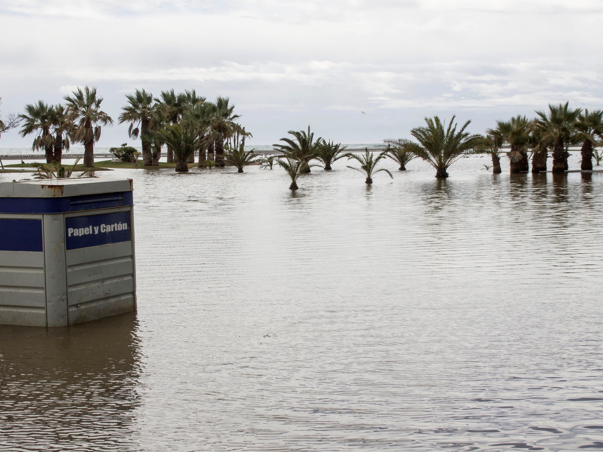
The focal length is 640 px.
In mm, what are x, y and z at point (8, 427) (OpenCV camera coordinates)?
(-1583, 1090, 3445)

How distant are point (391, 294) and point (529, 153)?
107 feet

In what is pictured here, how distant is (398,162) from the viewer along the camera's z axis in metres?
51.8

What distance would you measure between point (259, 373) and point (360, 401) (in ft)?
2.65

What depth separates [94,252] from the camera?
18.3ft

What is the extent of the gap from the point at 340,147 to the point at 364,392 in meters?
55.1

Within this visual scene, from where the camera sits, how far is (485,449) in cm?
314

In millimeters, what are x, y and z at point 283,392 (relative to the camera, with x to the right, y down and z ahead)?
(-113, 1023, 3918)

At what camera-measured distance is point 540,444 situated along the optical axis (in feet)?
10.5

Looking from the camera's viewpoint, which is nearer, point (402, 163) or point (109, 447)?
point (109, 447)

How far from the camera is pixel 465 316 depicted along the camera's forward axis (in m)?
5.78

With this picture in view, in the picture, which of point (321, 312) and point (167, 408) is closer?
point (167, 408)

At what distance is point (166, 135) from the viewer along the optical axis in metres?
48.9

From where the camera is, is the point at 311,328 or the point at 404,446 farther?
the point at 311,328

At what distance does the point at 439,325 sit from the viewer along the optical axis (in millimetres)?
5451

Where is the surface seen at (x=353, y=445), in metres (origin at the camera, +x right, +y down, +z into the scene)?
(0.26, 1.10, 3.19)

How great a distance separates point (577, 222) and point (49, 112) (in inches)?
1843

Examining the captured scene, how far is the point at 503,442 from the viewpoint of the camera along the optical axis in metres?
3.22

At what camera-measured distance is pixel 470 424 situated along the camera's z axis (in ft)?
11.3

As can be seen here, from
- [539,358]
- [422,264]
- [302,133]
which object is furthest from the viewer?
[302,133]

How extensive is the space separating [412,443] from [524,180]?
27687 mm

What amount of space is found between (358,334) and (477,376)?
4.09ft

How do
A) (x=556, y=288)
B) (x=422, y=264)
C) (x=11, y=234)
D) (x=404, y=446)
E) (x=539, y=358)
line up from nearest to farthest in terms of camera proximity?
(x=404, y=446)
(x=539, y=358)
(x=11, y=234)
(x=556, y=288)
(x=422, y=264)
